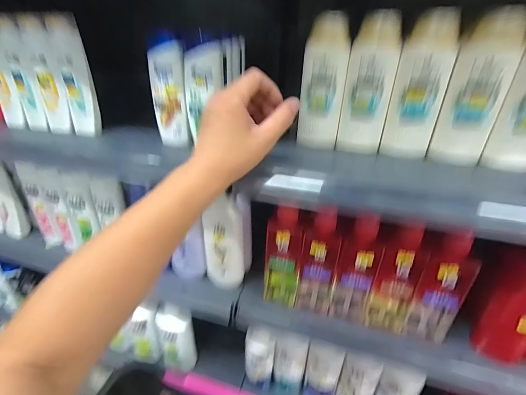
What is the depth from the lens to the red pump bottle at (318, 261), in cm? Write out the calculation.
Opposite edges: (328, 207), (309, 311)
True span across the view ≈ 18.2 cm
Span in pixels = √((328 − 309)² + (311 − 207)²) = 106 px
Focal length ≈ 300 px
Depth = focal length × true span ÷ span in pixels = 300 × 18.2 ÷ 106 = 51.5 cm
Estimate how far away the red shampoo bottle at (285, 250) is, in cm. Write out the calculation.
Opposite edges: (287, 206), (277, 303)
True span across the view ≈ 17.6 cm
Span in pixels = √((287 − 277)² + (303 − 206)²) = 98 px
Depth = focal length × true span ÷ span in pixels = 300 × 17.6 ÷ 98 = 53.9 cm
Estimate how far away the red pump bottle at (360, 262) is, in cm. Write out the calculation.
Opposite edges: (371, 214), (343, 319)
True span across the view ≈ 18.3 cm
Span in pixels = √((371 − 343)² + (319 − 214)²) = 109 px
Depth = focal length × true span ÷ span in pixels = 300 × 18.3 ÷ 109 = 50.4 cm
